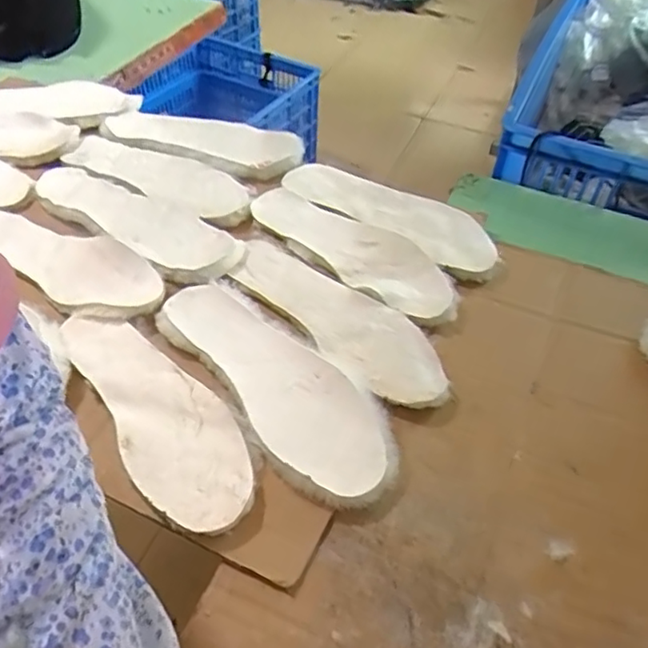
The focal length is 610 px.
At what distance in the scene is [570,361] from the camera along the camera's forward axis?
62.2 cm

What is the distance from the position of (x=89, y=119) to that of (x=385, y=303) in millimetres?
517

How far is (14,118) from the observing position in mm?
857

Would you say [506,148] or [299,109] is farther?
[299,109]

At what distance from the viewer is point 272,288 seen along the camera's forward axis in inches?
25.06

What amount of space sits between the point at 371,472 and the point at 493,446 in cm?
12.6

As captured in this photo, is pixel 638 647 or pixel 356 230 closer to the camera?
pixel 638 647

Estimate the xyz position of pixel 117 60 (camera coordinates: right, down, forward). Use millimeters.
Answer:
(-361, -461, 1059)

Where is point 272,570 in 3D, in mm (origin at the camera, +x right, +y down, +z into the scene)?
(-39, 184, 454)

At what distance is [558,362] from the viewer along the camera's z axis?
619mm

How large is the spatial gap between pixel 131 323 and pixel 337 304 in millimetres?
205

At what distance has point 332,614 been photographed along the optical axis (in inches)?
17.28

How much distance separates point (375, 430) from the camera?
0.520 m

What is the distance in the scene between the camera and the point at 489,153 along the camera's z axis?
2.072 metres

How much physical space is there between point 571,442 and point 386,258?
0.272 m

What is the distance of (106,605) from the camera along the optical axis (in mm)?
313

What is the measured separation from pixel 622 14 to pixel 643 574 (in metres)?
1.038

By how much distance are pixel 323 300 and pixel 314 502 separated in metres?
0.209

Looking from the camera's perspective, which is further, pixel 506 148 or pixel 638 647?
pixel 506 148

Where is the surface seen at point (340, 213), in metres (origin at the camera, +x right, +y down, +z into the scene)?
(0.020, -0.133, 0.728)

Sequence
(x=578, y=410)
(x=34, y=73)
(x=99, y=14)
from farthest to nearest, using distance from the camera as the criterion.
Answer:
(x=99, y=14)
(x=34, y=73)
(x=578, y=410)

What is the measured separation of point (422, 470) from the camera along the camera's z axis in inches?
20.68

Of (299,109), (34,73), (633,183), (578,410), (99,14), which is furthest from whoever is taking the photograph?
(299,109)
